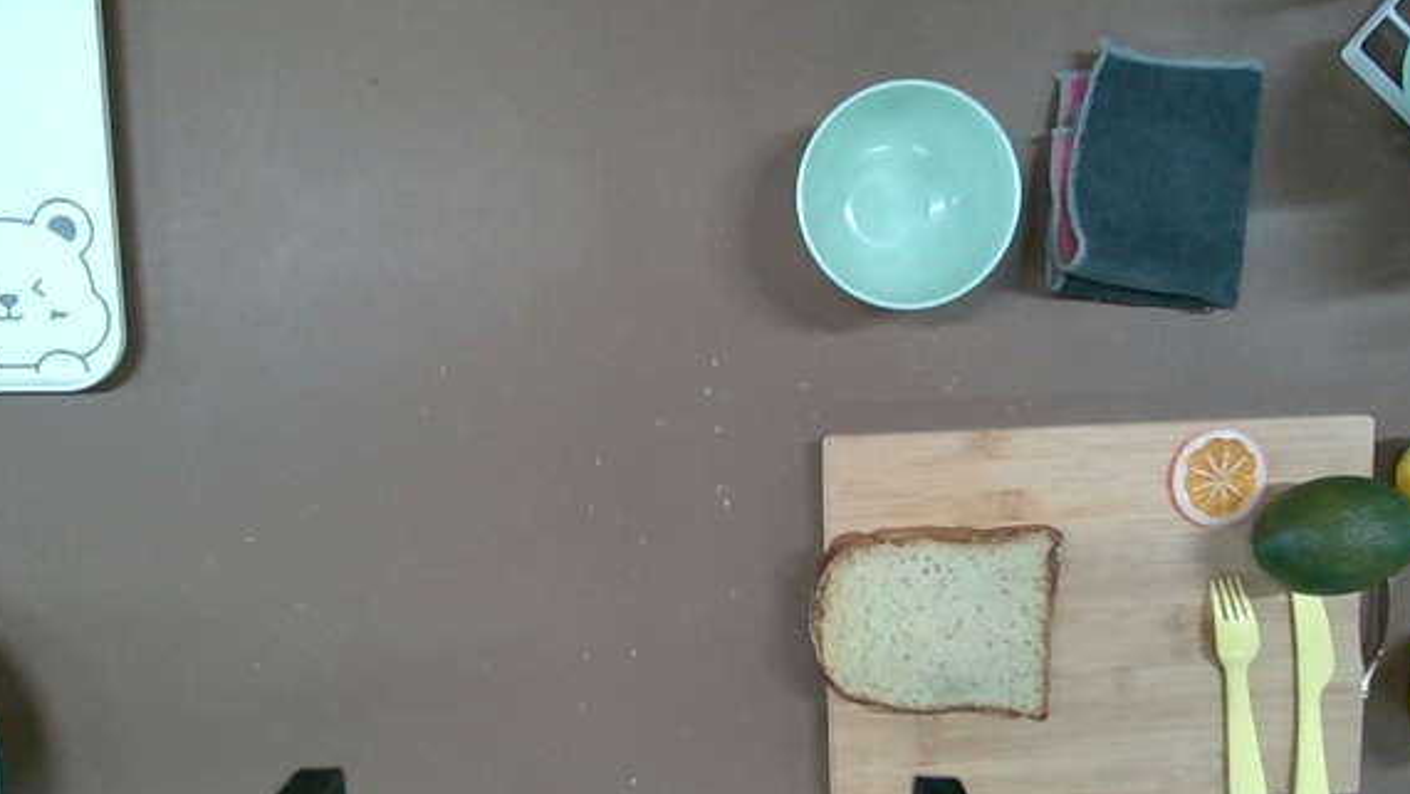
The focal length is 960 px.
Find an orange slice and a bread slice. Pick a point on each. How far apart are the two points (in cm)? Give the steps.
Orange slice: at (1220, 468), depth: about 56.1 cm
Bread slice: at (928, 617), depth: about 55.6 cm
Difference across the image: about 19.4 cm
Depth difference = 56.1 - 55.6 = 0.5 cm
Total distance = sqrt(difference across the image^2 + depth difference^2) = sqrt(19.4^2 + 0.5^2) = 19.4 cm
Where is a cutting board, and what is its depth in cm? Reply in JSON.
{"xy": [1131, 730], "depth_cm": 58.4}
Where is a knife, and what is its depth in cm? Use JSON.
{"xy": [1314, 636], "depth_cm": 57.4}
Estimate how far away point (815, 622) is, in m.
0.56
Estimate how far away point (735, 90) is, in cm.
55.2
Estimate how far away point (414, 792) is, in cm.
59.8
